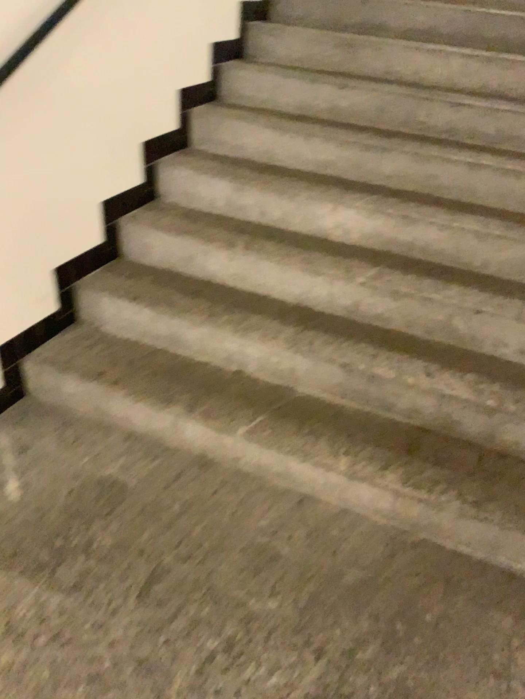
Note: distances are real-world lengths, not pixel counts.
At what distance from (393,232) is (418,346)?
0.48 meters

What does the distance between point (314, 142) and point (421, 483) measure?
1538mm

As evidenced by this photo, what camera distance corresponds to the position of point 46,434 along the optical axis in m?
1.94

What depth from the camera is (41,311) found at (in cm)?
203

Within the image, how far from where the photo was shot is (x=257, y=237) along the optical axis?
231 centimetres

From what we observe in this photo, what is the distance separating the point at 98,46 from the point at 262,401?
1326mm

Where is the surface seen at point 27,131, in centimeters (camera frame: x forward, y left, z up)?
(175, 71, 64)

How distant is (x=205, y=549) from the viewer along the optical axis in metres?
1.61

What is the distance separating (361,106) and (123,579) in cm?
218

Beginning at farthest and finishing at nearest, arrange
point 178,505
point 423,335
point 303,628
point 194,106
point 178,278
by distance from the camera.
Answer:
point 194,106 → point 178,278 → point 423,335 → point 178,505 → point 303,628

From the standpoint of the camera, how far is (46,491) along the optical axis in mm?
1735

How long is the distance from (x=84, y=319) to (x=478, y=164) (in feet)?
5.56

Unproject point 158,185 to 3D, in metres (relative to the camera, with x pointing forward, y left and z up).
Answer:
(2.50, 0.45, 0.68)

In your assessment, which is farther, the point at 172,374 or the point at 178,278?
the point at 178,278

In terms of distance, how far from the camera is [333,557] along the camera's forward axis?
63.6 inches

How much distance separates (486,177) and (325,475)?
54.7 inches

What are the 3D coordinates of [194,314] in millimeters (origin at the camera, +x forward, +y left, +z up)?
(2082, 243, 101)

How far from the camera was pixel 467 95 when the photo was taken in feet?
8.42

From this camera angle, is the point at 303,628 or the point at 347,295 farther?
the point at 347,295

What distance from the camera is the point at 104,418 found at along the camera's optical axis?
198 centimetres

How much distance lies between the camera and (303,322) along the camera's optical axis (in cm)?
209

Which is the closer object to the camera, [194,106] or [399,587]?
[399,587]

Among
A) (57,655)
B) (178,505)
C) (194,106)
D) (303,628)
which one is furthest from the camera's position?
(194,106)
